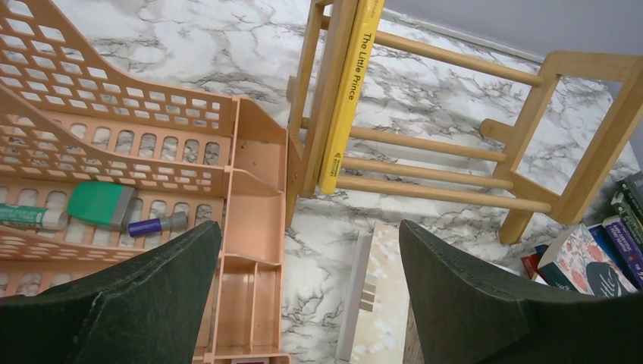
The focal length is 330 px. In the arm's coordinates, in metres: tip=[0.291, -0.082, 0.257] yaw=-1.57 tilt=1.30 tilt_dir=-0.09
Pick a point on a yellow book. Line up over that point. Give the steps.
Yellow book: at (344, 96)
Spot straight below the gripper: (247, 286)
Offset right in the picture ≈ 0.043 m
Offset up in the picture ≈ 0.123 m
Picture right, in the arm's axes = (cos(yaw), sin(yaw)) = (cos(-1.57), sin(-1.57)) = (0.001, -1.000)
Picture up, in the arm's axes = (-sin(yaw), cos(yaw)) = (1.000, 0.001)
Move = offset right * picture right + offset up * picture up = 0.043 * (0.001, -1.000) + 0.123 * (1.000, 0.001) = (0.123, -0.043) m
Target = tip + move = (0.291, -0.082) + (0.123, -0.043) = (0.414, -0.125) m
Distance to move = sqrt(0.123^2 + (-0.043)^2) = 0.130 m
Lined up already (within 0.02 m)? 0.130 >= 0.02, so no
